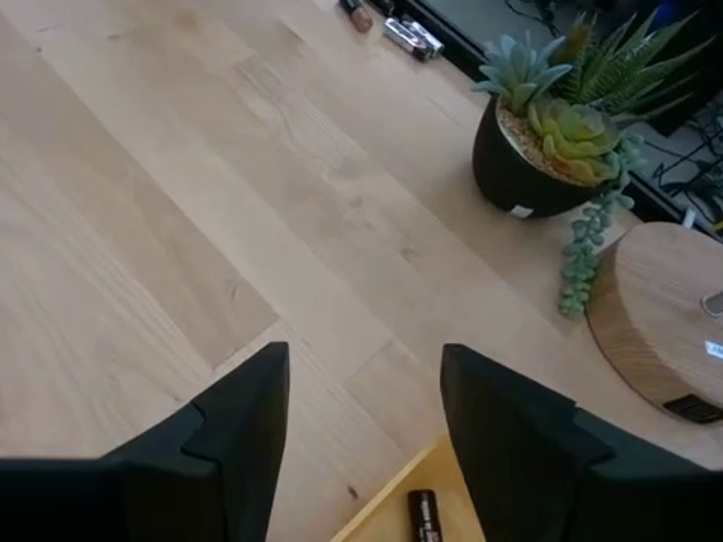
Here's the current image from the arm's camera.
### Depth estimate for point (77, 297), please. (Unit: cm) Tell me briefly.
It's 24.2cm away.

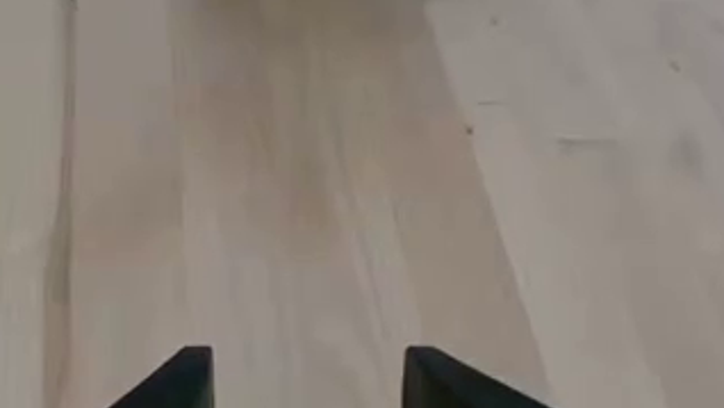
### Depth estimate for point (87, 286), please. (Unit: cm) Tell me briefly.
It's 27.9cm away.

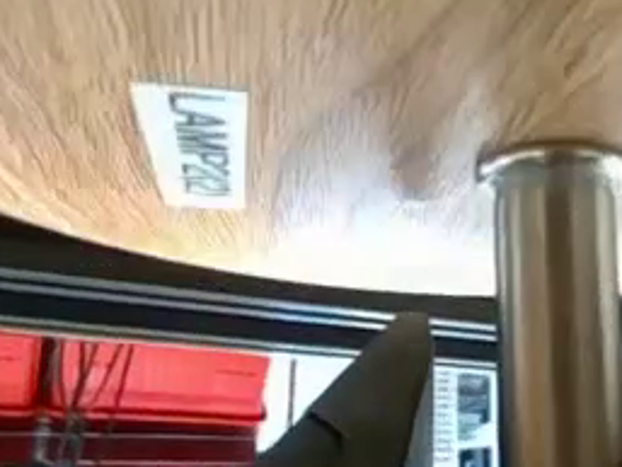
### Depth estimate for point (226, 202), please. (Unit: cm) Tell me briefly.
It's 10.4cm away.

